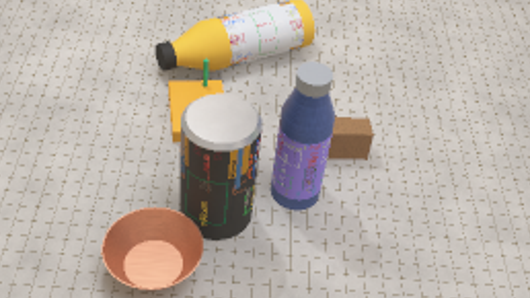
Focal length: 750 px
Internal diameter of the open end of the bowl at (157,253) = 81 millimeters
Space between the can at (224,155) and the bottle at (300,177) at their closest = 25 millimeters
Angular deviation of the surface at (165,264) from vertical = 90°
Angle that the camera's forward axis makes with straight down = 44°
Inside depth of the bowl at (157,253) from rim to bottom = 24 millimeters
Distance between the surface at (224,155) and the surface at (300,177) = 106 millimeters
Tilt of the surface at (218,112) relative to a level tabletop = 0°
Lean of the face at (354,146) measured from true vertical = 0°
